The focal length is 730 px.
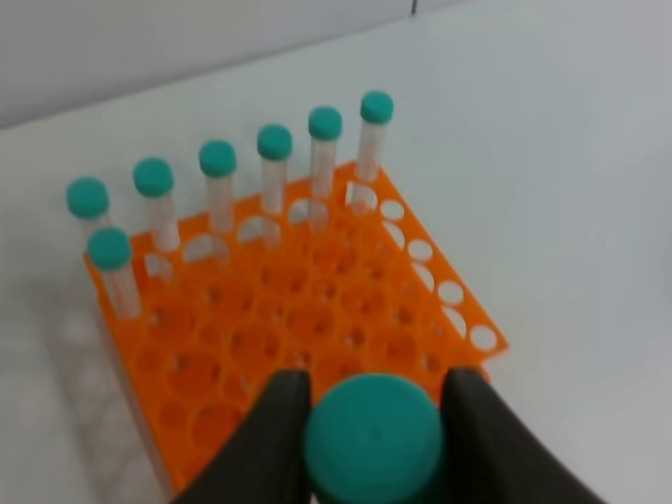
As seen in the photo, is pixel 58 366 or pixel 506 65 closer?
pixel 58 366

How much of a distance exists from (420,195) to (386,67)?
0.479ft

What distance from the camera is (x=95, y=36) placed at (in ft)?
1.739

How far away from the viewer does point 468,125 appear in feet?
2.000

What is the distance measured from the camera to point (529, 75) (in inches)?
25.74

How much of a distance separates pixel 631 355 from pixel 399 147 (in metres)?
0.233

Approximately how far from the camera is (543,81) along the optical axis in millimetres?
650

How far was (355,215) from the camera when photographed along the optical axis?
0.491m

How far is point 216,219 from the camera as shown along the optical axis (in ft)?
1.456

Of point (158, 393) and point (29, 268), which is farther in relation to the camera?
point (29, 268)

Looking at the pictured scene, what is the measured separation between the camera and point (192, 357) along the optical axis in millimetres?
418

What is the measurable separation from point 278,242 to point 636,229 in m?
0.284

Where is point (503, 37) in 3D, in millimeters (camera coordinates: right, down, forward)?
(157, -201, 682)

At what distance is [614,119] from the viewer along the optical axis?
2.069ft

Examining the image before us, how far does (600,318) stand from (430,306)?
13.4cm

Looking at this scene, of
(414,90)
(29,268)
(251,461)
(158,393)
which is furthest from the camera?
(414,90)

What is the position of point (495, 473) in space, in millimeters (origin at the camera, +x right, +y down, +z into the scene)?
(18, 25, 84)
